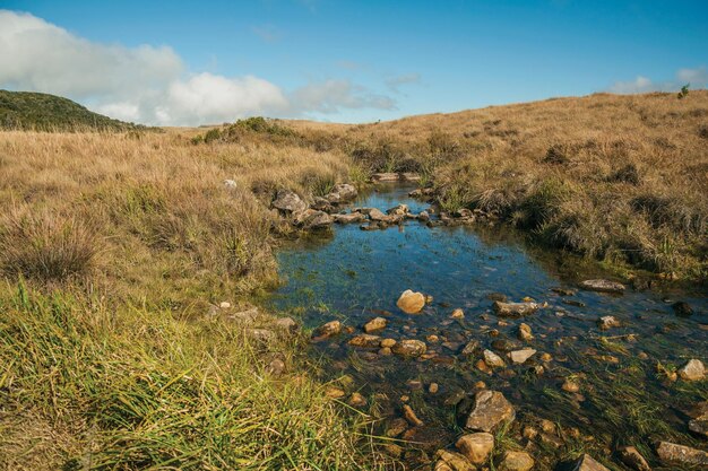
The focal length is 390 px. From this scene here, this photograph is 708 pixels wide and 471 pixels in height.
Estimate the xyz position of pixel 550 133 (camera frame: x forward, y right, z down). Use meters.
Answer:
(20.80, 10.40, -5.40)

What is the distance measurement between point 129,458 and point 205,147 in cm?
1611

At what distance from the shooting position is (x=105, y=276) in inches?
197

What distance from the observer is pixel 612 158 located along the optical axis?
1264 centimetres

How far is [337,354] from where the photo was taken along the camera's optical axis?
453 centimetres

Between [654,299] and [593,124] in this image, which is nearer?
[654,299]

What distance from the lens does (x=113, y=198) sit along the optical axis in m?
7.89

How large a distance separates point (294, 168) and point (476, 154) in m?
9.69

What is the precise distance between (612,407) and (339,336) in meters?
2.90

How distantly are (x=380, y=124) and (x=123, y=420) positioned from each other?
3850cm

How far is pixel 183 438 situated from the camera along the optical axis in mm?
2084

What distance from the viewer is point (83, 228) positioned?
5.35 meters

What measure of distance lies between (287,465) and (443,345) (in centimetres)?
295

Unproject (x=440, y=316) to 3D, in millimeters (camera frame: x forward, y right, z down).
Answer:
(5500, 1213, 1142)

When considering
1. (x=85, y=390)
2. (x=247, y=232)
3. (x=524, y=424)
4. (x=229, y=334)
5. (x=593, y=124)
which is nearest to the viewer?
(x=85, y=390)

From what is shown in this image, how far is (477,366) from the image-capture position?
428cm

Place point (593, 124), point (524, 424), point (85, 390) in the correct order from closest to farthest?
1. point (85, 390)
2. point (524, 424)
3. point (593, 124)

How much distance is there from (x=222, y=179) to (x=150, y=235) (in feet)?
13.2

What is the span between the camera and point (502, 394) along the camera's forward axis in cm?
373

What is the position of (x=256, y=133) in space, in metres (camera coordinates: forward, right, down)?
(21.03, -5.24, -5.46)

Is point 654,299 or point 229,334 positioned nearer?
point 229,334

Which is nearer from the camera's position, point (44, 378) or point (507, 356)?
point (44, 378)

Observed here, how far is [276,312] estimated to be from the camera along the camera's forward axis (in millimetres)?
5523
